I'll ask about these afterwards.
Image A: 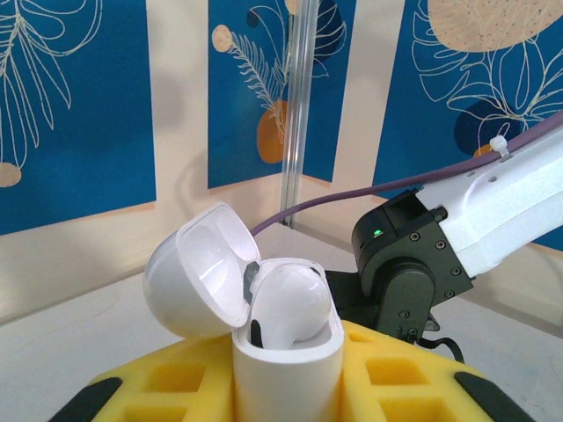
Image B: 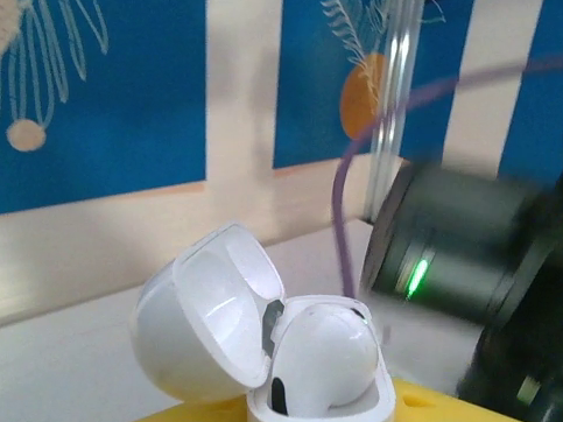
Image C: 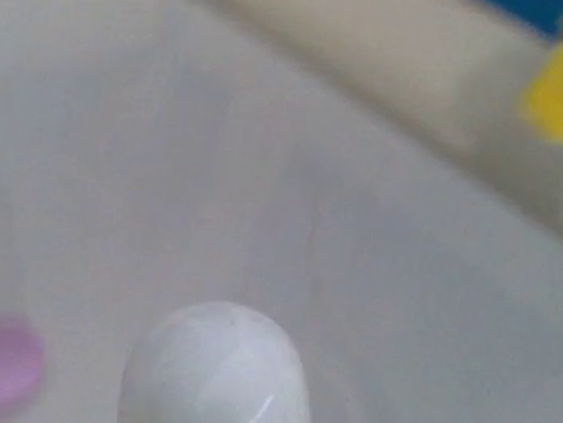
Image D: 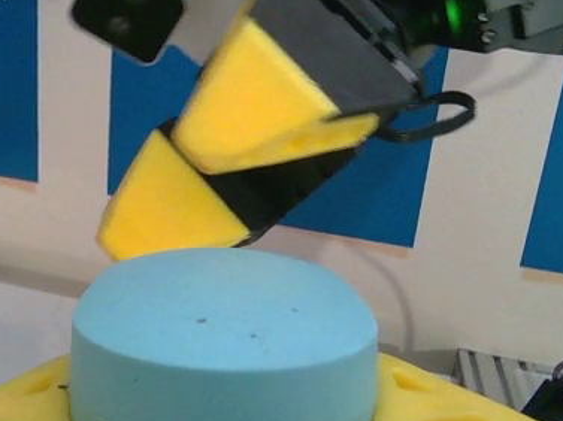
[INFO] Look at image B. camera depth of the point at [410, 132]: 889 mm
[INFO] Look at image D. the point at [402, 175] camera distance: 733 mm
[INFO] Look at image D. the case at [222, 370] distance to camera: 67 mm
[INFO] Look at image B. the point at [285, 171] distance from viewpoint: 800 mm
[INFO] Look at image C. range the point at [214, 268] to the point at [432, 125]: 410 mm
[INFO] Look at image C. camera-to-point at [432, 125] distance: 738 mm
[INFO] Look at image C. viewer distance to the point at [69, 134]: 465 mm
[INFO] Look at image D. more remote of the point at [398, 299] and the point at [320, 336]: the point at [398, 299]
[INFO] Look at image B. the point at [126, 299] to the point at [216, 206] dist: 194 mm
